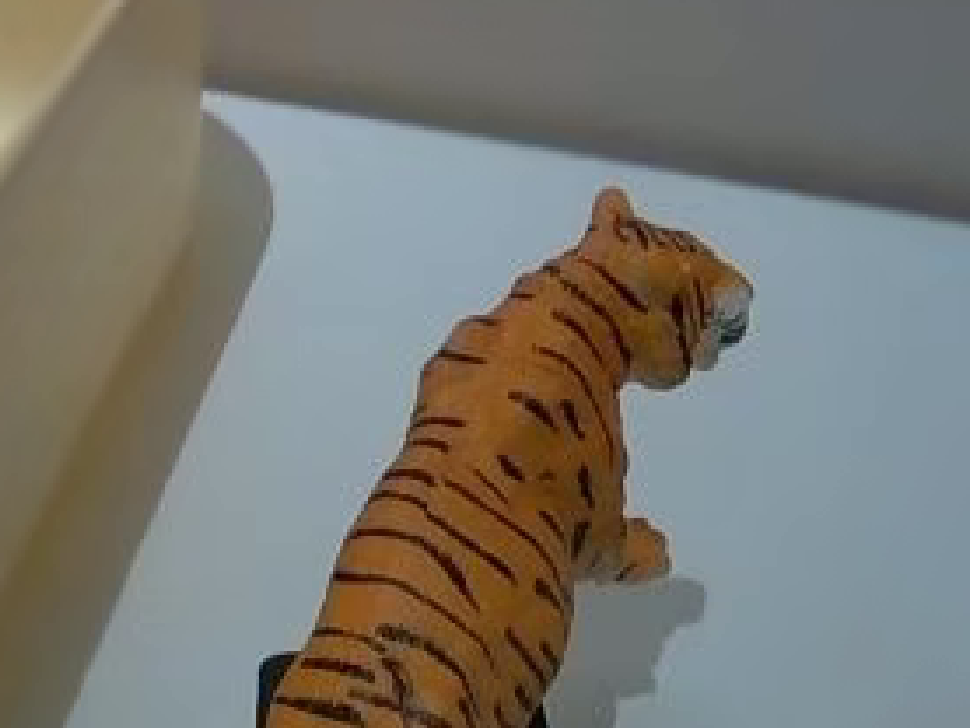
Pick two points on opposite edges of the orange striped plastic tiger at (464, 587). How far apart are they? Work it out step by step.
Physical size ≈ 2.7 cm
Edge pixels: (347, 532), (569, 636)
Apparent size = √((569 - 347)² + (636 - 532)²) = 245 px
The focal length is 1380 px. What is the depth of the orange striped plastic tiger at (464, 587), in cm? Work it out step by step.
Distance = focal length × physical size / apparent size = 1380 × 2.7 / 245 = 15.2 cm
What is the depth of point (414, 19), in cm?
30.5
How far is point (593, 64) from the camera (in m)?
0.302
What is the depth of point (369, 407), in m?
0.253
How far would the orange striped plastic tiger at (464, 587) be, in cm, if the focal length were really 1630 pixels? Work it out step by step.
Distance = focal length × physical size / apparent size = 1630 × 2.7 / 245 = 18.0 cm
